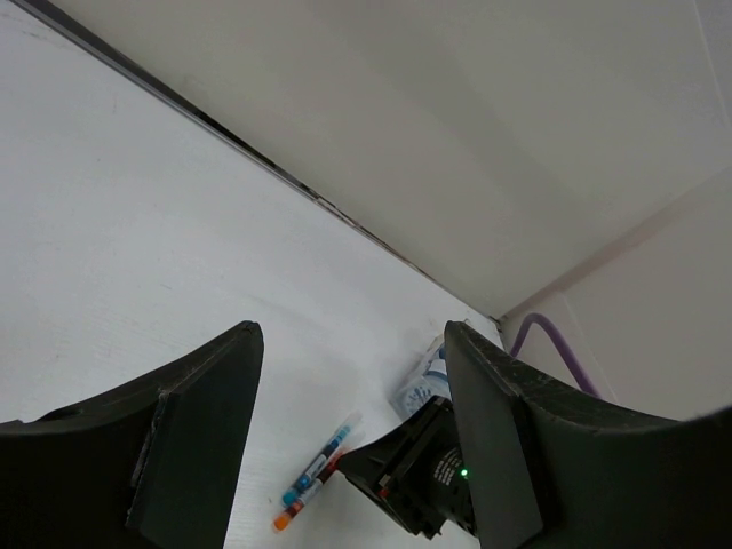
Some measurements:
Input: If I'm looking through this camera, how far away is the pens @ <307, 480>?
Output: About 40 cm.
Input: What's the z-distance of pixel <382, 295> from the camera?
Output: About 70 cm.
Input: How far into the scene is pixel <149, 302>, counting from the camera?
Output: About 38 cm.
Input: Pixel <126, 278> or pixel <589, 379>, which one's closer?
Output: Pixel <126, 278>.
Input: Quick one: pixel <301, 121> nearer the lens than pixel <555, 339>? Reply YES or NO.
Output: YES.
